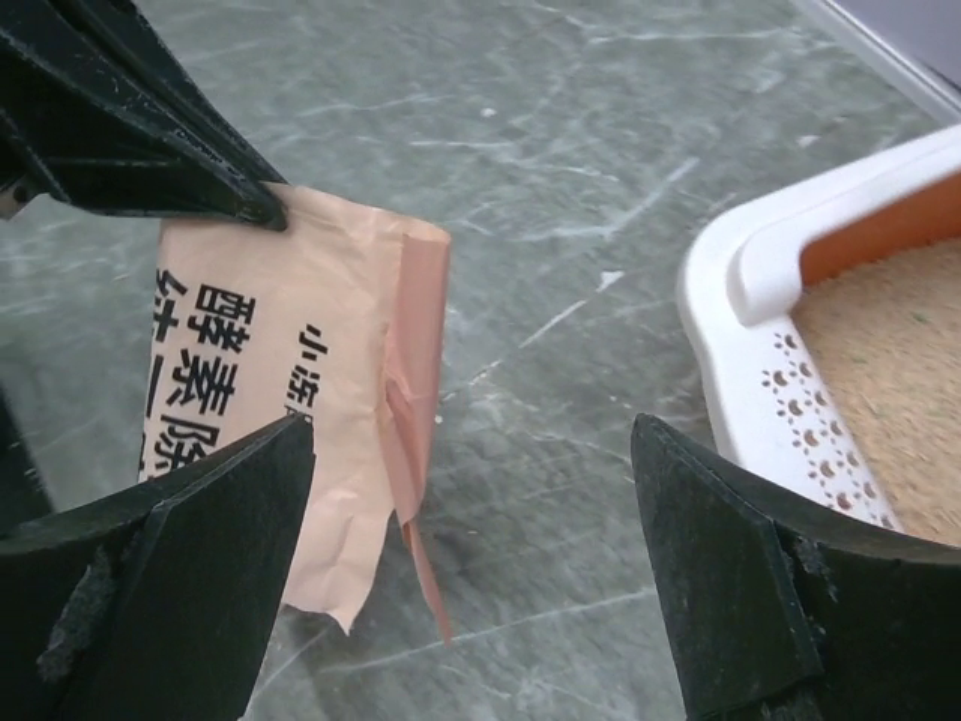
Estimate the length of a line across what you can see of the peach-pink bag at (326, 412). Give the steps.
Real size ≈ 11.5 cm
Edge pixels: (146, 413), (434, 412)
Apparent size = sqrt((434 - 146)^2 + (413 - 412)^2) = 288 px
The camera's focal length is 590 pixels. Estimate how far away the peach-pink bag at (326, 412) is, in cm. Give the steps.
Depth = focal length * real size / apparent size = 590 * 11.5 / 288 = 23.6 cm
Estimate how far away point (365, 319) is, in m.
0.215
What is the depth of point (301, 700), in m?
0.362
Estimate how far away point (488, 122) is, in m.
0.482
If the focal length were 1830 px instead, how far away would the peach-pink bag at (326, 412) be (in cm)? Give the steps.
Depth = focal length * real size / apparent size = 1830 * 11.5 / 288 = 73.1 cm
